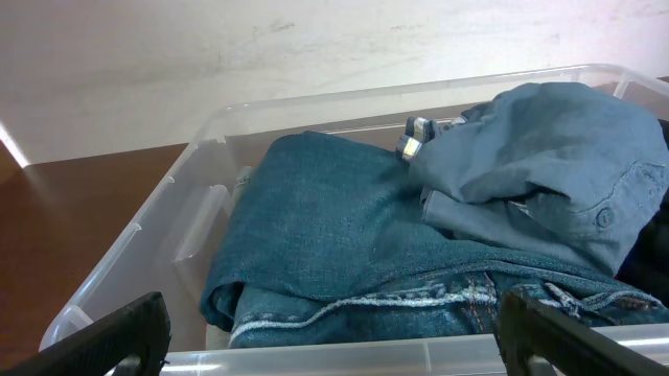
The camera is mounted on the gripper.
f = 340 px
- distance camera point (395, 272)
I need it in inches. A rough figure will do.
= 7
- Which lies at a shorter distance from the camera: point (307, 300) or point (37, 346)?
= point (307, 300)
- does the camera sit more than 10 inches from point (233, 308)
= No.
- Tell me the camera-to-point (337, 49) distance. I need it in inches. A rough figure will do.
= 22
